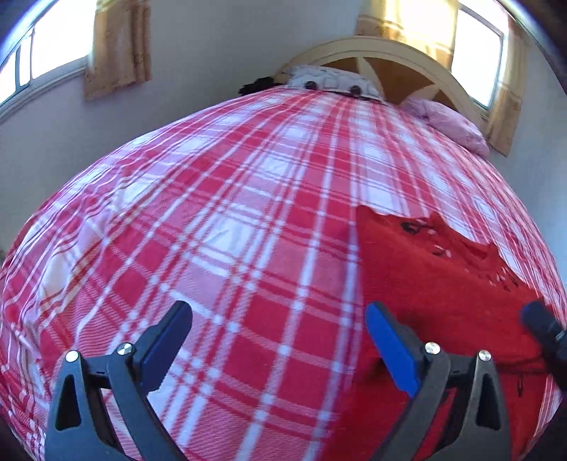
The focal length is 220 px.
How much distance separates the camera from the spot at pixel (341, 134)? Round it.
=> 0.46 meters
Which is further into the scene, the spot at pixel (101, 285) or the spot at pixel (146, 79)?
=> The spot at pixel (146, 79)
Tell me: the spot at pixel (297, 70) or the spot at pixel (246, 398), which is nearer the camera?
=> The spot at pixel (246, 398)
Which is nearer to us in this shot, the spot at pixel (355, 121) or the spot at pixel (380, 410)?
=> The spot at pixel (380, 410)
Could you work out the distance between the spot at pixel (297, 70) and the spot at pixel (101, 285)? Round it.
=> 1.44 meters
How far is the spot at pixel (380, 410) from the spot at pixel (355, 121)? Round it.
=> 0.73 meters
